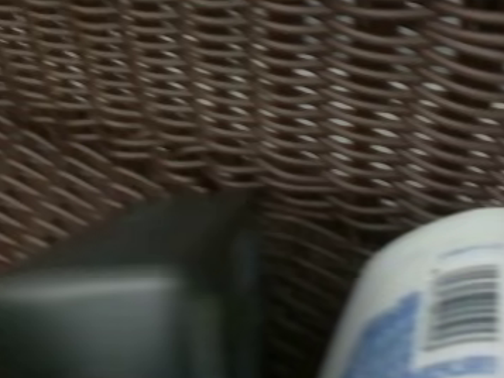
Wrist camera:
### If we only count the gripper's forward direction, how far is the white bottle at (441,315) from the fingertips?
0.039 m

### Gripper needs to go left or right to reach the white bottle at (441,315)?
Right

